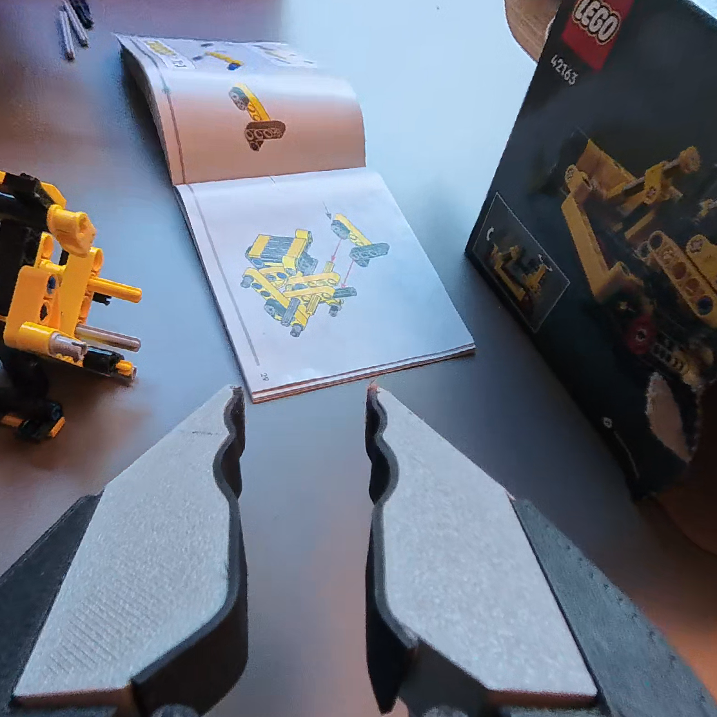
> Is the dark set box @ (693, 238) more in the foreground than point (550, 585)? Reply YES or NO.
NO
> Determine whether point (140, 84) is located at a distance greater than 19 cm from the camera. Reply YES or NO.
YES
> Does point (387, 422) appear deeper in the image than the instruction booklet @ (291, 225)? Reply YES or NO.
NO
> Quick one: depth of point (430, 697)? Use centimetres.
approximately 6.4 cm
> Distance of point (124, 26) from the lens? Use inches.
approximately 12.6 in
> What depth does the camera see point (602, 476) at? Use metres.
approximately 0.210 m
